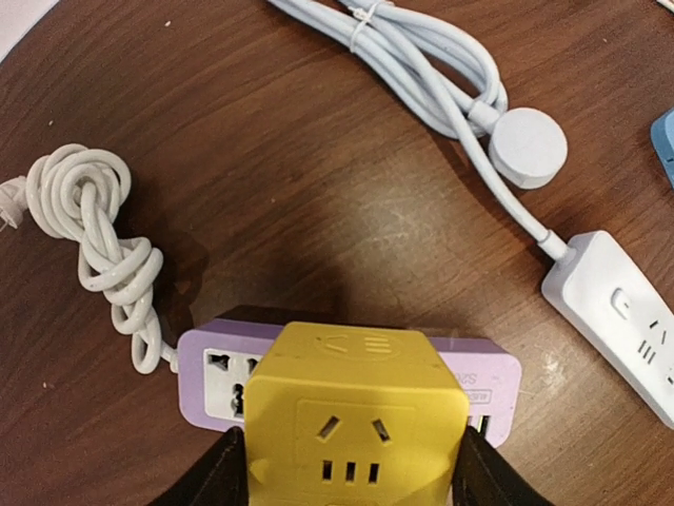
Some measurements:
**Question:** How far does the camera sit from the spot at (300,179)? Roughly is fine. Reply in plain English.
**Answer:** Measured from the camera, the spot at (300,179) is 7 inches away.

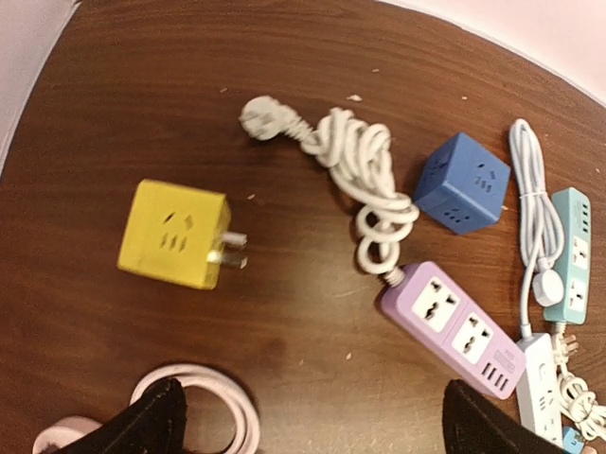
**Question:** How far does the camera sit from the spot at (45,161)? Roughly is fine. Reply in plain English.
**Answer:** Measured from the camera, the spot at (45,161) is 9 inches away.

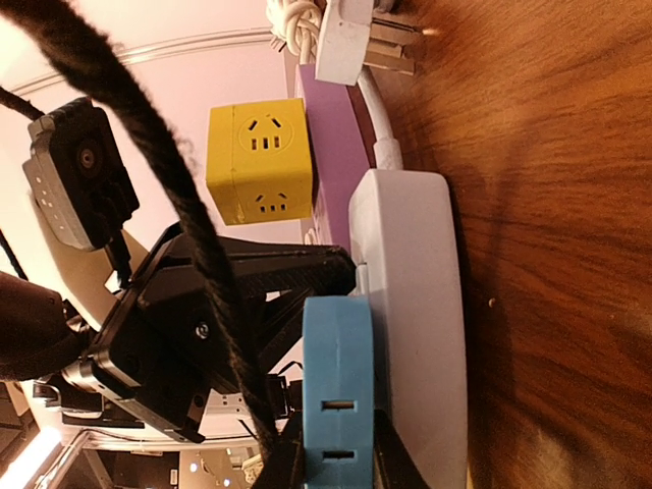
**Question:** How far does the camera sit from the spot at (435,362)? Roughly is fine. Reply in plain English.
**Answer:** Measured from the camera, the spot at (435,362) is 4 inches away.

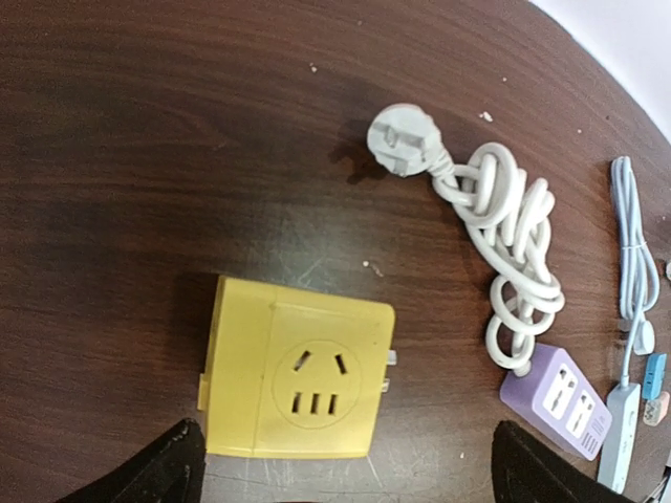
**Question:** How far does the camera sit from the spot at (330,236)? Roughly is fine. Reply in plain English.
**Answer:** Measured from the camera, the spot at (330,236) is 7 inches away.

